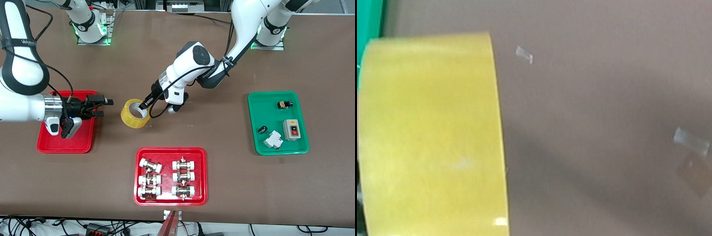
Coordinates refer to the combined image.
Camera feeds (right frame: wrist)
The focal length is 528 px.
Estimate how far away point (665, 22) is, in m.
0.409
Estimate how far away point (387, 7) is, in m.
0.755
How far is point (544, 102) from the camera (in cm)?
52.1
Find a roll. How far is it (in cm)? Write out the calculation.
Position in the image: (432, 163)
Edges: (359, 169), (504, 159)
Apparent size = √((504 - 359)² + (169 - 159)²) = 145 px
Actual size ≈ 6.0 cm
Depth = focal length × actual size / apparent size = 528 × 6.0 / 145 = 21.8 cm
